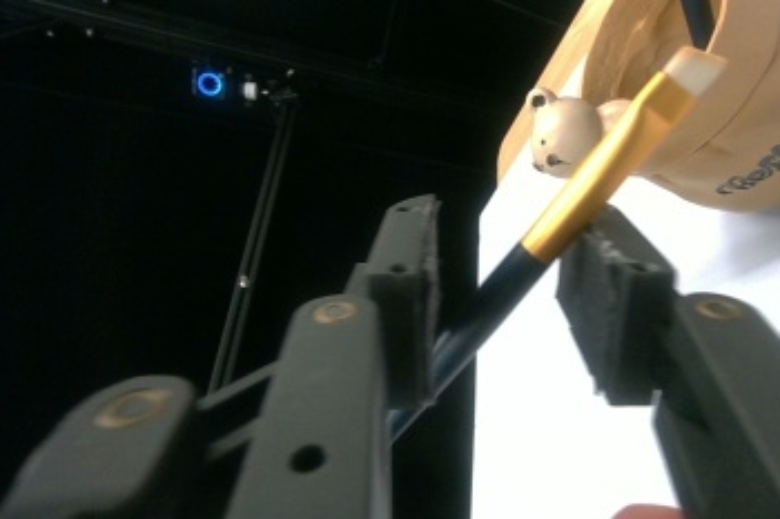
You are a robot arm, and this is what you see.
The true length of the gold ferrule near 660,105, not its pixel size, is 0.042 m.
